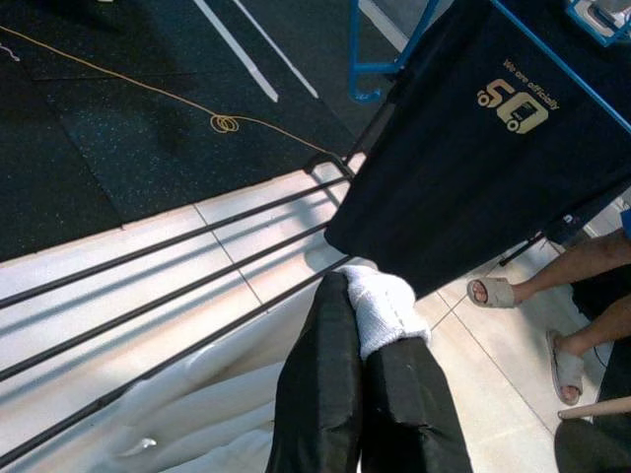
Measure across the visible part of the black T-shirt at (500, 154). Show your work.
Real span ≈ 47.7 cm
Endpoints: (391, 91), (599, 211)
Span in pixels = √((599 − 391)² + (211 − 91)²) = 240 px
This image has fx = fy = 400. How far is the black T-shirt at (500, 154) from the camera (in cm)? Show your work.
Distance = focal length × real span ÷ span in pixels = 400 × 47.7 ÷ 240 = 79.5 cm
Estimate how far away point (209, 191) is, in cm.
104.0
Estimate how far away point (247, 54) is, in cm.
145.5
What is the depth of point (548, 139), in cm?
68.1
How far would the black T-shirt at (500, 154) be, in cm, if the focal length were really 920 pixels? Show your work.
Distance = focal length × real span ÷ span in pixels = 920 × 47.7 ÷ 240 = 182.8 cm
